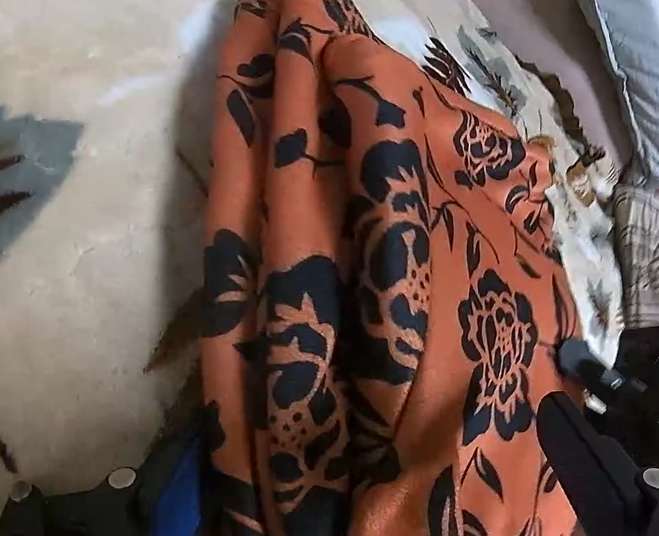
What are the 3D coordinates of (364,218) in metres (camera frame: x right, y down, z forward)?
(0.009, -0.013, 0.104)

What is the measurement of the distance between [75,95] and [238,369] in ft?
0.313

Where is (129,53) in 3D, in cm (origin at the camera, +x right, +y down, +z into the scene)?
(-7.2, -7.3, 11.1)

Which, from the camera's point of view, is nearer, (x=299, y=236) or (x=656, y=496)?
(x=656, y=496)

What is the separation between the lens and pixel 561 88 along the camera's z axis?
51.5cm

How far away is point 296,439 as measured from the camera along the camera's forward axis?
0.279 ft

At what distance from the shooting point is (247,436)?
0.087m

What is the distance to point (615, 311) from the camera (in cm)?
59.7

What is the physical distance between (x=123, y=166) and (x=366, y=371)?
0.296ft

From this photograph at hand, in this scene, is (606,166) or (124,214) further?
(606,166)

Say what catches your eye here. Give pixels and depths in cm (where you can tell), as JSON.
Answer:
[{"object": "grey pillow", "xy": [641, 86], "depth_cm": 45.7}, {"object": "cream leaf-pattern blanket", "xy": [30, 164]}]

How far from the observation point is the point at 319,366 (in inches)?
3.60

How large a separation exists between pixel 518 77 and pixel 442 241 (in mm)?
473

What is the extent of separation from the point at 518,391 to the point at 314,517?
101mm

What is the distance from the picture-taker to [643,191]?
699mm

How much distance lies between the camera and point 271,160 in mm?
107

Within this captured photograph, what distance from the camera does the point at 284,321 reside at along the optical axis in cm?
9.2
